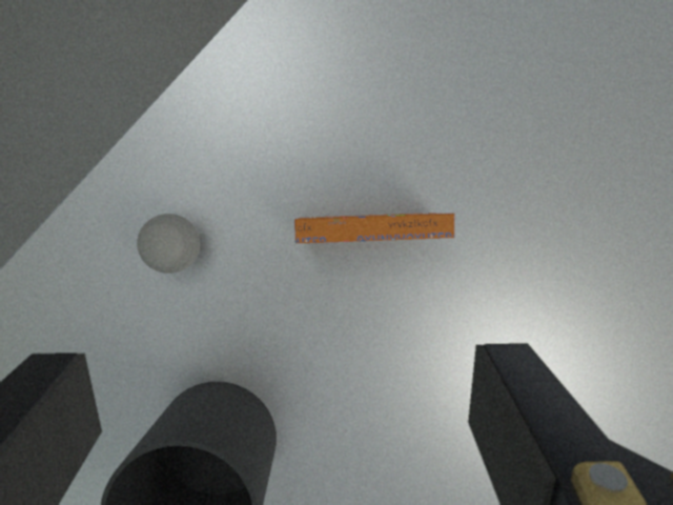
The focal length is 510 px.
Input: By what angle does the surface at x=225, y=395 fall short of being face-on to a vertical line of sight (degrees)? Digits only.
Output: 90
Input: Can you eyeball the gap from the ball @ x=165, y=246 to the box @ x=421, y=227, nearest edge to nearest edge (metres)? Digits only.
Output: 0.07
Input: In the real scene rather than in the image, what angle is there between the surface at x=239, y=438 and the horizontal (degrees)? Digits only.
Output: 90
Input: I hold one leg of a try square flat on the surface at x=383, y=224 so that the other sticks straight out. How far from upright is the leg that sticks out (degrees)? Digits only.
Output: 0
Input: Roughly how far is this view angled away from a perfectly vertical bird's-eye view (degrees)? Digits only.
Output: 5
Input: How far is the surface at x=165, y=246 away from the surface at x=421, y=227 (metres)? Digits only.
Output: 0.16
